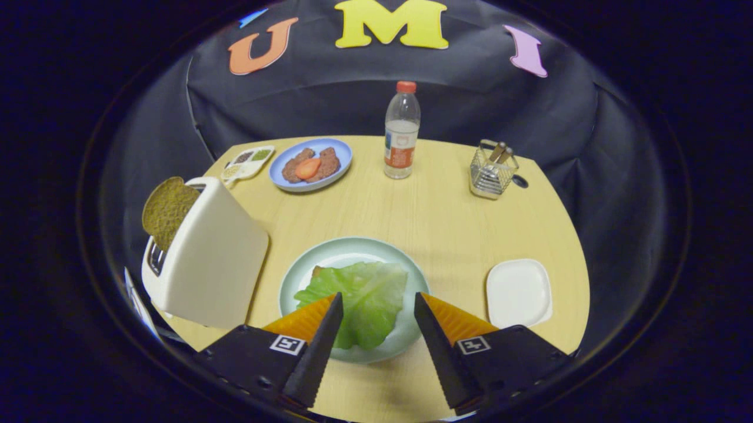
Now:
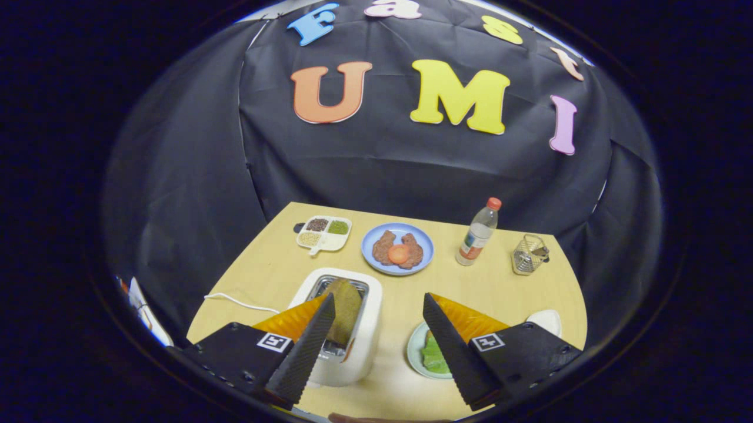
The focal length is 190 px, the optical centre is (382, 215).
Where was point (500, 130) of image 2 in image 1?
[443, 45]
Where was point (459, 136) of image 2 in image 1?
[394, 53]
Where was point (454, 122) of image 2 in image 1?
[385, 41]
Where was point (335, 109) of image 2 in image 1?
[263, 58]
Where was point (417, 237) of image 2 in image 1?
[337, 150]
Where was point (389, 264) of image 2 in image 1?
[296, 181]
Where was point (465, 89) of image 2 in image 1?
[392, 14]
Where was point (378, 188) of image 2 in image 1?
[311, 115]
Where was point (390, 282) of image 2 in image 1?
[294, 201]
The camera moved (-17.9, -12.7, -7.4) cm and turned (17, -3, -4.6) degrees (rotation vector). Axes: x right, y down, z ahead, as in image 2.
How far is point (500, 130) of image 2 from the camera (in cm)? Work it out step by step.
Match in image 1: (443, 45)
Lens distortion: too large to triangulate
Depth by eye ≈ 51.7 cm
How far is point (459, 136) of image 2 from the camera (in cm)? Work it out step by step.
Match in image 1: (394, 53)
Lens distortion: too large to triangulate
Depth by eye ≈ 57.2 cm
